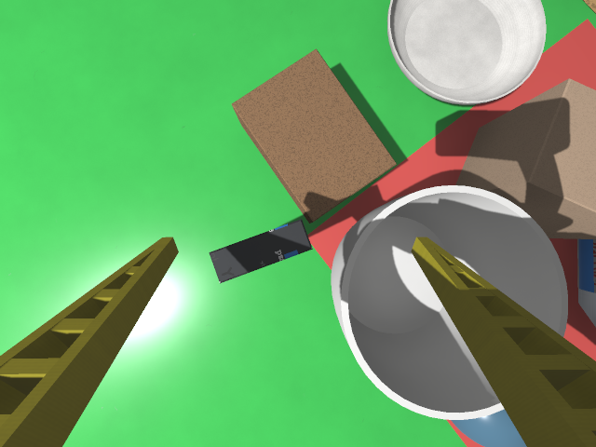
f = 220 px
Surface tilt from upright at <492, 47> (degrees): 90
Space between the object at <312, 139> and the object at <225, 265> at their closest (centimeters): 1.0
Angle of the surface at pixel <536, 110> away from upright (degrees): 0
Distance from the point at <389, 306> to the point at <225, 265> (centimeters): 16.2
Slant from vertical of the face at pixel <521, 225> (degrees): 1
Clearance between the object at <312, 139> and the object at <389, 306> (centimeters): 1.8
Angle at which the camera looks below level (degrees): 87
